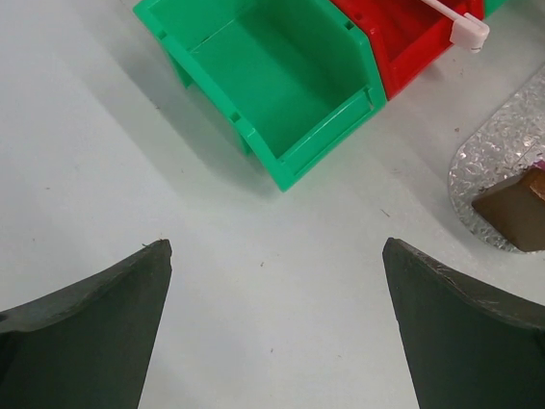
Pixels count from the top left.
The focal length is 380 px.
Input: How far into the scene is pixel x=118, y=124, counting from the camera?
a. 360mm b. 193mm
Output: a. 360mm
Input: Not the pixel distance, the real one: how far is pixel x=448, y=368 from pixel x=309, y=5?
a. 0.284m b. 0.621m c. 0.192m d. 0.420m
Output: a. 0.284m
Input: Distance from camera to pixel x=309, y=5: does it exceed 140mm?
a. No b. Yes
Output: b. Yes
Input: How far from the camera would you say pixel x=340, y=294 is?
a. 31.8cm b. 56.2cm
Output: a. 31.8cm
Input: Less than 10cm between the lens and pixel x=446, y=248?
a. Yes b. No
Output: b. No
